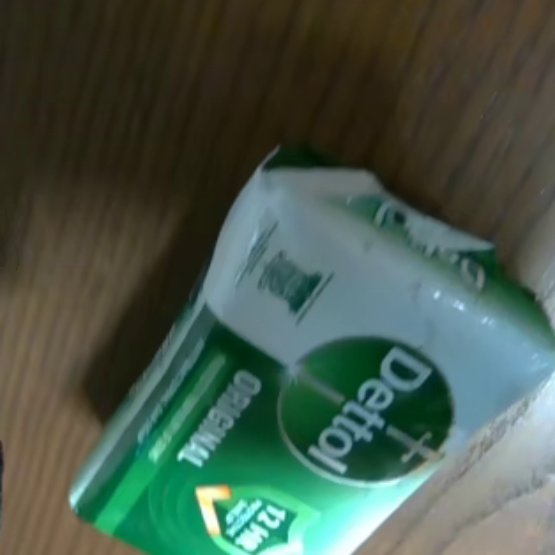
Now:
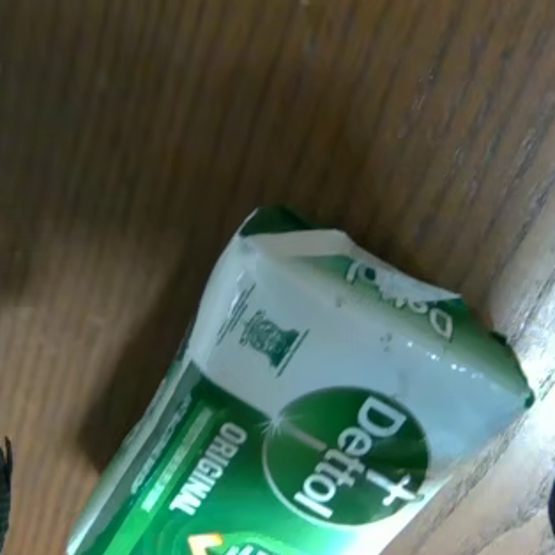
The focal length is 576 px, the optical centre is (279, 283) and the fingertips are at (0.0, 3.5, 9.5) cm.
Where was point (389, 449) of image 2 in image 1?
[411, 404]
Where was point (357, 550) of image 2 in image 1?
[370, 508]
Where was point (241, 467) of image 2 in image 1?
[253, 419]
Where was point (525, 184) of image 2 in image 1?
out of view
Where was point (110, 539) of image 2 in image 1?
[114, 490]
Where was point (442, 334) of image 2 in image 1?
[474, 285]
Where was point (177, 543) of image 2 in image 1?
[184, 495]
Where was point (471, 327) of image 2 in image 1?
[502, 280]
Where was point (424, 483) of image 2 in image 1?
[446, 441]
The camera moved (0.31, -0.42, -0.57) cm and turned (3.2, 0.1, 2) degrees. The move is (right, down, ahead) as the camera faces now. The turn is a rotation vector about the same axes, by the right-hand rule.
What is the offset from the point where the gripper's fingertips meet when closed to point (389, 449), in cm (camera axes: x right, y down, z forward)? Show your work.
In image 1: (411, 404)
Lens distortion: small
Without the rotation = (411, 404) rotated by (-3.2, -0.1, -2) degrees = (416, 433)
Disparity in x = 416 - 389 = 27 px
Pixels from centre = 416 - 279 = 137 px
Depth = (focal length * move right - pixels from centre * move ahead) / disparity = (576 * 0.31 - 137 * (-0.57)) / 27 = (178.56 - (-78.09)) / 27 = 256.65 / 27 = 9.5 cm
Right of the camera = (x - centre x) * depth / focal length = (389 - 279) * 9.5 / 576 = 1.8 cm
Down from the camera = (y - centre y) * depth / focal length = (449 - 283) * 9.5 / 576 = 2.7 cm
Offset = (right, down, depth) - fingertips = (1.8, 2.7, 9.5) - (0.0, 3.5, 9.5) = (1.8, -0.8, 0.0) cm
Between the fingers? yes
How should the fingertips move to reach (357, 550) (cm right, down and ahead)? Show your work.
In image 1: (370, 508)
Lens distortion: small
Without the rotation = (370, 508) rotated by (-3.2, -0.1, -2) degrees = (380, 542)
Disparity in x = 380 - 357 = 23 px
Pixels from centre = 380 - 279 = 101 px
Depth = (focal length * move right - pixels from centre * move ahead) / disparity = (576 * 0.31 - 101 * (-0.57)) / 23 = (178.56 - (-57.57)) / 23 = 236.13 / 23 = 10.3 cm
Right of the camera = (x - centre x) * depth / focal length = (357 - 279) * 10.3 / 576 = 1.4 cm
Down from the camera = (y - centre y) * depth / focal length = (550 - 283) * 10.3 / 576 = 4.8 cm
Offset = (right, down, depth) - fingertips = (1.4, 4.8, 10.3) - (0.0, 3.5, 9.5) = (1.4, 1.3, 0.8) cm
Between the fingers? maybe
